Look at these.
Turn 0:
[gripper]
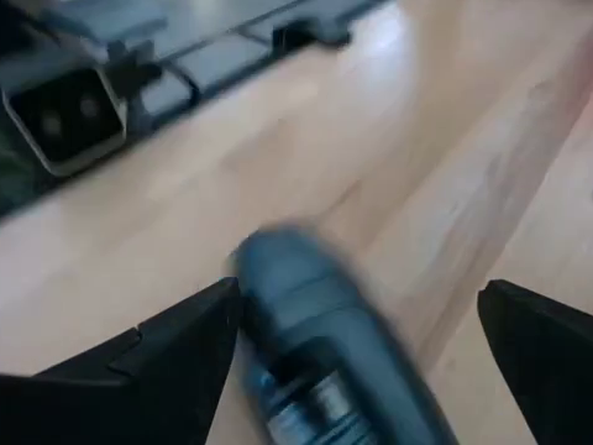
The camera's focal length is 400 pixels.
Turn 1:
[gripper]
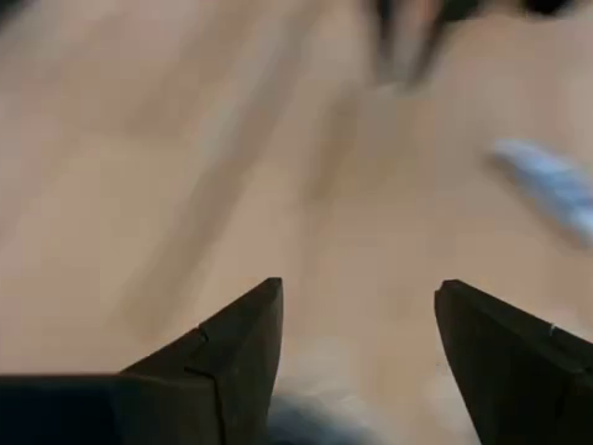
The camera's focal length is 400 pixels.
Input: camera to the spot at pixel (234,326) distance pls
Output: It's 77 mm away.
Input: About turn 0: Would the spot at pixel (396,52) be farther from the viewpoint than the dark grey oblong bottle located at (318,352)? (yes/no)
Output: yes
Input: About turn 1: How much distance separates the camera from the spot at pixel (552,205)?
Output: Close to 272 mm.
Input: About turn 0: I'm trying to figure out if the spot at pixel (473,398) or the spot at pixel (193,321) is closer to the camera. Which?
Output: The spot at pixel (193,321) is nearer.
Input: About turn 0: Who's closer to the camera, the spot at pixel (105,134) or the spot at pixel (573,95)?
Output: The spot at pixel (105,134), by the look of it.
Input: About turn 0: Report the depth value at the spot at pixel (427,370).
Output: It's roughly 129 mm from the lens.
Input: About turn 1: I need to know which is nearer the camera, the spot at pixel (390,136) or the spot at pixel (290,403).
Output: I'd say the spot at pixel (290,403).
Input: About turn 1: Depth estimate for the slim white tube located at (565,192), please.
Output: Roughly 258 mm from the viewpoint.
